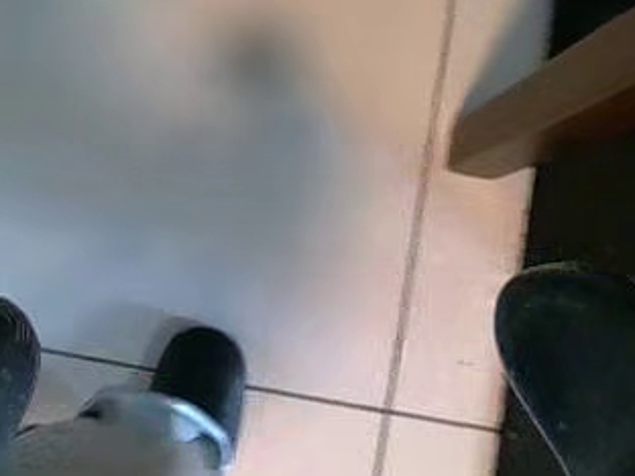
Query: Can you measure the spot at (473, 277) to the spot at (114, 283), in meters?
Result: 0.27
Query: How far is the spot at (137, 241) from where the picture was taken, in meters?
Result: 0.59
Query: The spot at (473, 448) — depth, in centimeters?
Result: 64
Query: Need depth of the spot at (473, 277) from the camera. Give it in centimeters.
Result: 63
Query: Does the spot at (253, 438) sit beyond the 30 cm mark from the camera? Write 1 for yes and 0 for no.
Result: 1
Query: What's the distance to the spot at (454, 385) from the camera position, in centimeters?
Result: 62
